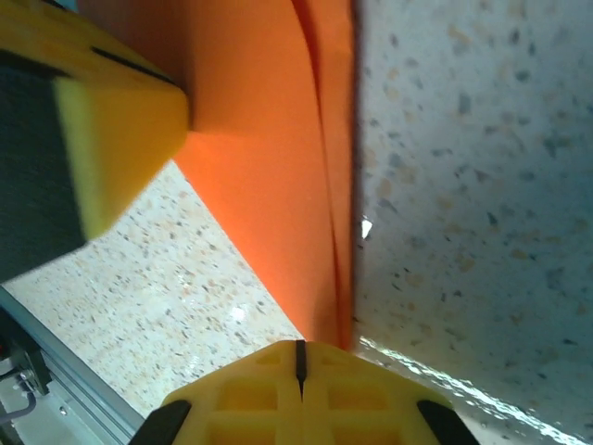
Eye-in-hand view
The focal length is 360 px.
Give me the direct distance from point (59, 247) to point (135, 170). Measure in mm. 22 mm
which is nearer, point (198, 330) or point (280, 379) point (280, 379)
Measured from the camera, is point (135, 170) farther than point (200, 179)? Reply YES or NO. NO
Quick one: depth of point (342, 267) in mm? 88 mm
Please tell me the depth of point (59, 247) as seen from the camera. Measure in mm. 75 mm
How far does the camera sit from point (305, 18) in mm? 69 mm
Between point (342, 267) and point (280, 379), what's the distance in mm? 30 mm
